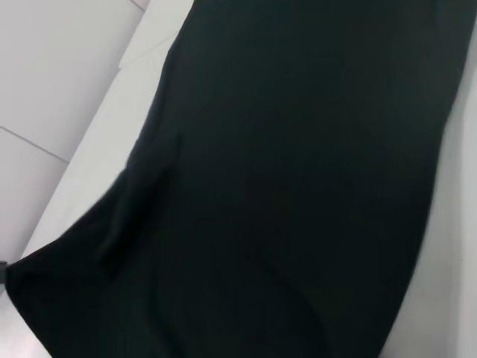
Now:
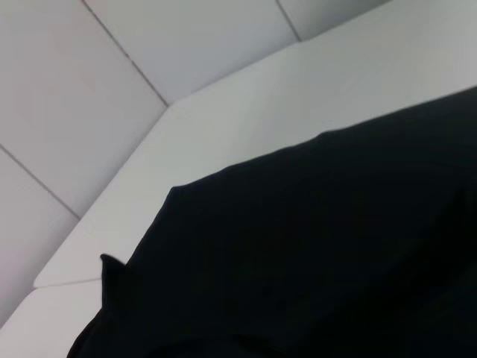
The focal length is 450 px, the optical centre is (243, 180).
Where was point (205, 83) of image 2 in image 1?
out of view
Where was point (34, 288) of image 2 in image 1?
[120, 68]
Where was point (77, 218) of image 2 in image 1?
[142, 10]
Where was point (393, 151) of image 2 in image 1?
out of view
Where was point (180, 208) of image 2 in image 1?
out of view
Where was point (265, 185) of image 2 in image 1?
out of view
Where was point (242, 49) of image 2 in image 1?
out of view
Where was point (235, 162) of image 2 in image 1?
out of view
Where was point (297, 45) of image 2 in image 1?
out of view
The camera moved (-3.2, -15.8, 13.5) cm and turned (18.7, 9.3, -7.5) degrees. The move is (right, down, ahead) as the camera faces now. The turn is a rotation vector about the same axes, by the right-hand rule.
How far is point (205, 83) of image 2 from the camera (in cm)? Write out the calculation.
In image 1: out of view, so can't triangulate
Depth ≈ 110.7 cm
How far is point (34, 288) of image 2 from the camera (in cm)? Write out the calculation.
In image 1: (120, 68)
Lens distortion: small
Corrected for the turn = (120, 68) rotated by (-18.7, -9.3, 7.5) degrees = (49, 195)
Shift in y = 195 − 288 = -93 px
Pixels from centre = 195 − 180 = 15 px
Depth = (focal length × move down − pixels from centre × move ahead) ÷ shift = (450 × (-15.8) − 15 × 13.5) ÷ (-93) = (-7110 − 202.5) ÷ (-93) = -7312.5 ÷ (-93) = 78.6 cm
